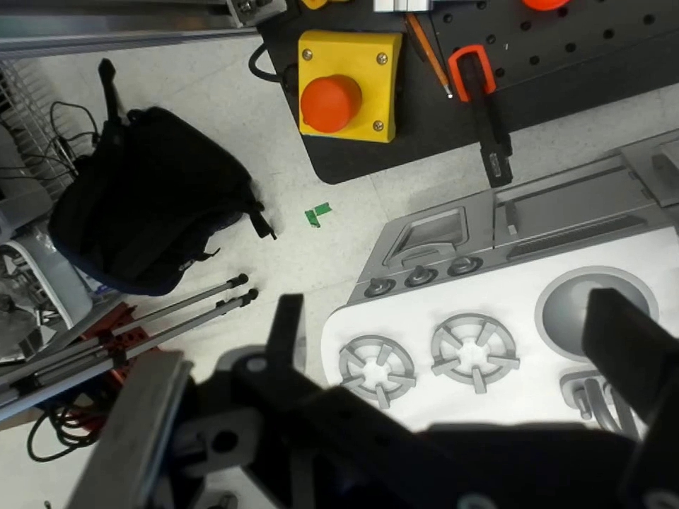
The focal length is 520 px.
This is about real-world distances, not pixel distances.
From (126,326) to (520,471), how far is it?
4.827 ft

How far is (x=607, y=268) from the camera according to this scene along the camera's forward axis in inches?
28.71

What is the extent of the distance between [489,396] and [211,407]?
2.722 feet

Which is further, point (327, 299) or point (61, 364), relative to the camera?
point (327, 299)

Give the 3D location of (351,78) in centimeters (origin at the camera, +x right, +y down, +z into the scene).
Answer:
(0.9, -13.3, 39.1)

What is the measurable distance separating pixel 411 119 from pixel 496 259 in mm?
433

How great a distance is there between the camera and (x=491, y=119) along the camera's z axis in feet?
1.295

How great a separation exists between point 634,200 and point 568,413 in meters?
0.360

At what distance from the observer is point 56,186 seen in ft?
4.986

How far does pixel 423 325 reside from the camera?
85.4 cm

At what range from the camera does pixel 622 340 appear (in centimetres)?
13.8

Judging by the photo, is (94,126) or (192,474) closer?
(192,474)

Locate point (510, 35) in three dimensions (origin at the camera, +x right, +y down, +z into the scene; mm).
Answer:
(129, -165, 388)

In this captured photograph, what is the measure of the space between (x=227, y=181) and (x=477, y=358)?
78.1cm

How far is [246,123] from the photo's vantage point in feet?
4.330

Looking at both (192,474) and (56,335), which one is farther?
(56,335)

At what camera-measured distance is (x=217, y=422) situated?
0.366 feet

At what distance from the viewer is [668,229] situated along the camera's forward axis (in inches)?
27.06

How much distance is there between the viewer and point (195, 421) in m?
0.108

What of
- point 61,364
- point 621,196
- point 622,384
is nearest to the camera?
point 622,384

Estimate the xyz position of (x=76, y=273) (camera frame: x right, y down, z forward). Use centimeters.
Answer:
(-74.7, 5.6, 150.3)

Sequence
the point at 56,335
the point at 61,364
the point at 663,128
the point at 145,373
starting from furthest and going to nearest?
1. the point at 56,335
2. the point at 61,364
3. the point at 663,128
4. the point at 145,373

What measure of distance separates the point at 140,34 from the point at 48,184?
138.5 centimetres
